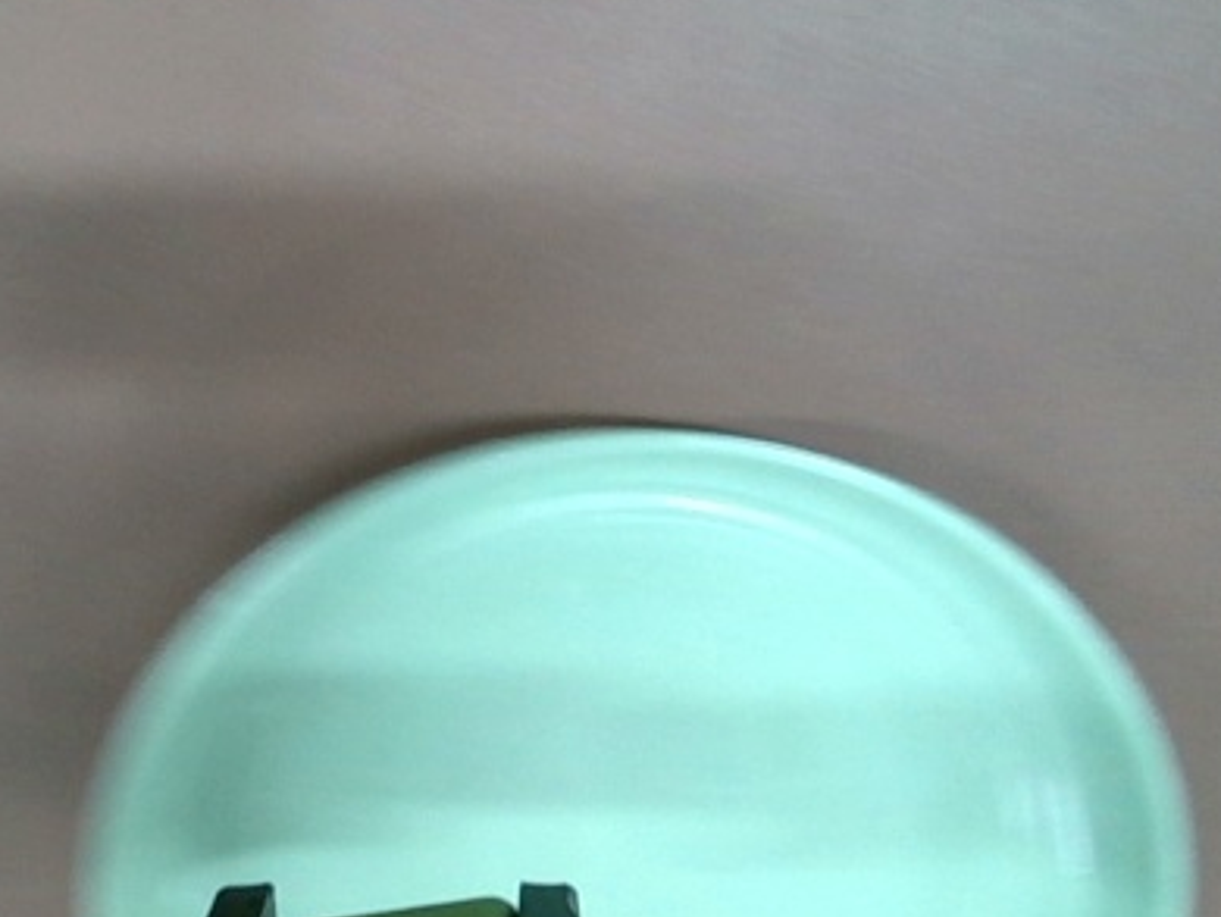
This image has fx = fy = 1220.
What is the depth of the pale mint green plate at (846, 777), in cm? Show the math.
True span: about 18.2 cm
Edges: (152, 674), (1190, 859)
Apparent span = sqrt((1190 - 152)^2 + (859 - 674)^2) = 1054 px
Distance from the camera = focal length * true span / apparent span = 1220 * 18.2 / 1054 = 21.1 cm
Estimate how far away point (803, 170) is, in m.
0.203
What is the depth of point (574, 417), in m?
0.217
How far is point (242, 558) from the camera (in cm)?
22.7
